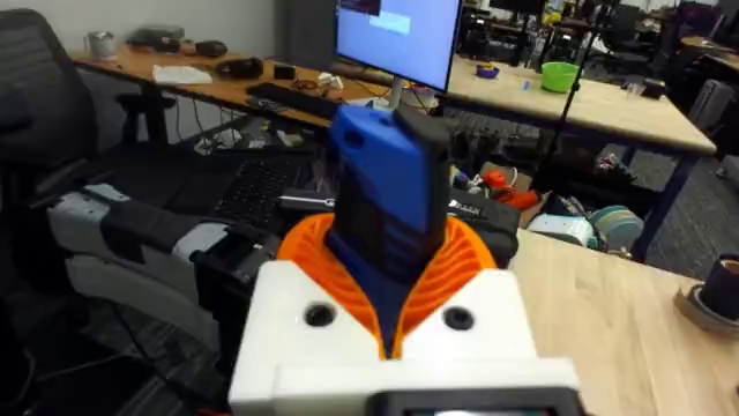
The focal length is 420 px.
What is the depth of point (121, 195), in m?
0.441
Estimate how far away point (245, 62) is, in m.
1.908
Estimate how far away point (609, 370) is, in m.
0.589
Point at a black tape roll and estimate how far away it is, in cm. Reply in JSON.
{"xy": [719, 294], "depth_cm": 67.5}
